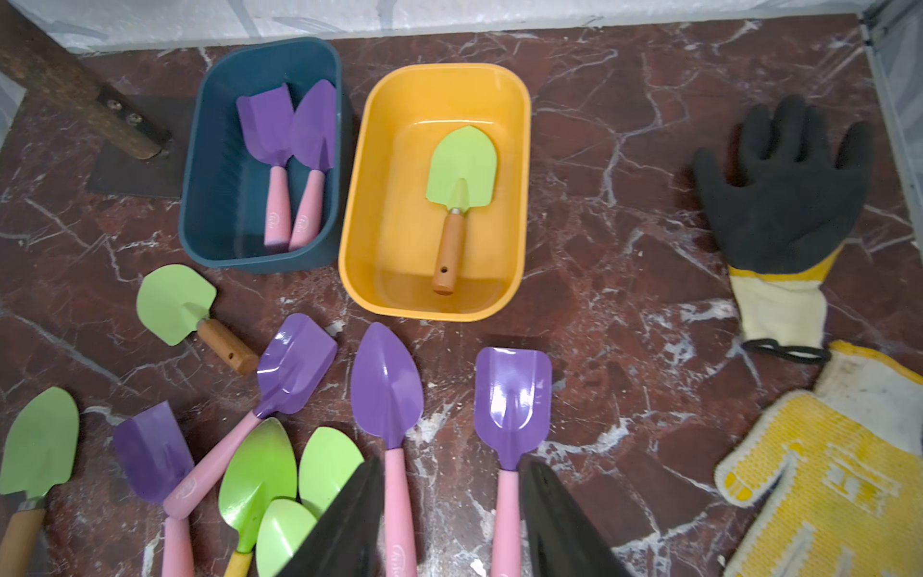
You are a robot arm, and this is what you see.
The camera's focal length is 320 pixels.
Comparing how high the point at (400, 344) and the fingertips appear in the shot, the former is higher.
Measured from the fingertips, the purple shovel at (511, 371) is 21.4 cm away.
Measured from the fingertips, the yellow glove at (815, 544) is 35.7 cm away.
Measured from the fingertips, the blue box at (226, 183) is 42.1 cm away.
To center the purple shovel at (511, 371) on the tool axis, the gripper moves 5.4 cm right and 11.0 cm down.
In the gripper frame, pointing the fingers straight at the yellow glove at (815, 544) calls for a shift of 28.8 cm right and 19.4 cm down.
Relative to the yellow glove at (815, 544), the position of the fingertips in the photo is higher.
